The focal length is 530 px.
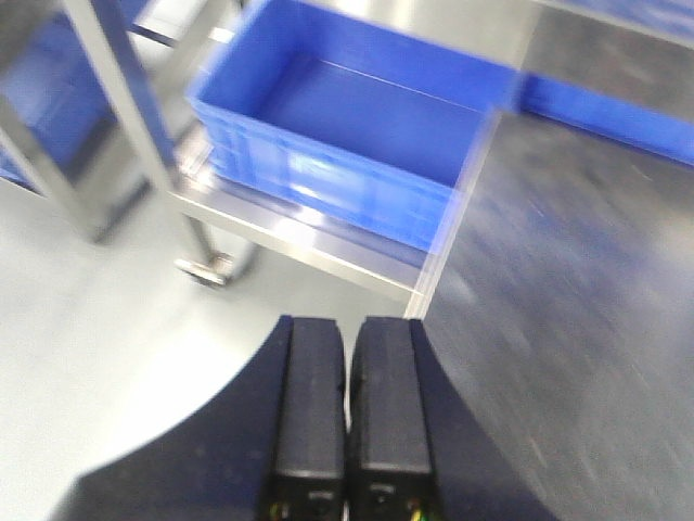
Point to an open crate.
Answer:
[337,140]

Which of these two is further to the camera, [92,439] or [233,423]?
[92,439]

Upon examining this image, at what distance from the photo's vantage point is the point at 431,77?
93.7 cm

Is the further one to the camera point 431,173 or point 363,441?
point 431,173

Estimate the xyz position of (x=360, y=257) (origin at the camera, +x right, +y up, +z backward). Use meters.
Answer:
(0.043, -0.035, -0.800)

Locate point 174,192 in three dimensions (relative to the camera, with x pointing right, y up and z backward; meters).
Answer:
(-0.249, 0.066, -0.850)

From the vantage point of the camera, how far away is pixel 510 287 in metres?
0.357

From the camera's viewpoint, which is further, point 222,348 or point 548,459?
point 222,348

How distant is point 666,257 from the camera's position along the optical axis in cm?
37.2

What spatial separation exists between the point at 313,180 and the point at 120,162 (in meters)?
0.650

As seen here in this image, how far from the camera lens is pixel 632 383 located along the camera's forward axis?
12.78 inches

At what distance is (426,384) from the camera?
0.315 feet

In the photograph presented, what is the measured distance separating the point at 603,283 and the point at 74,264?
1173 mm

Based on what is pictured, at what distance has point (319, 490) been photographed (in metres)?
0.079

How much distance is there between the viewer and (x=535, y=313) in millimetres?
347

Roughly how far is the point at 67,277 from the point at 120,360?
0.249 meters

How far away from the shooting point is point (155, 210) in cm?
132.2

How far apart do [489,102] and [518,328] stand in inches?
26.40
